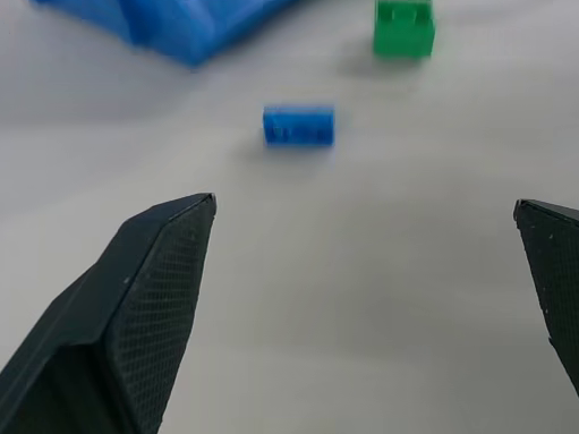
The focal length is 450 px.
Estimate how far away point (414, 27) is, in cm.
24.0
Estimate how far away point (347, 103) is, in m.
0.230
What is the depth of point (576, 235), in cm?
7.9
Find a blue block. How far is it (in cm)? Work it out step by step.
Location: (297, 126)
Opposite edges: (263, 126), (333, 126)
Apparent size = 333 - 263 = 70 px
True size: about 3.2 cm
Distance from the camera = focal length * true size / apparent size = 450 * 3.2 / 70 = 20.6 cm
